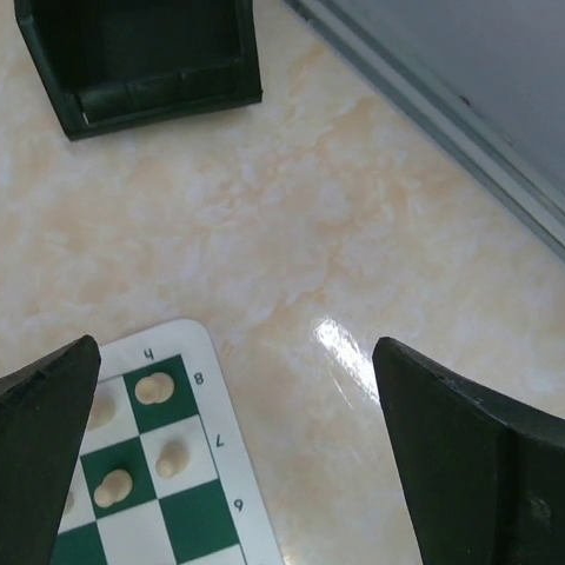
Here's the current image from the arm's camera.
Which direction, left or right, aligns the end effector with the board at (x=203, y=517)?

left

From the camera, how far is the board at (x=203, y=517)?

25.8 cm

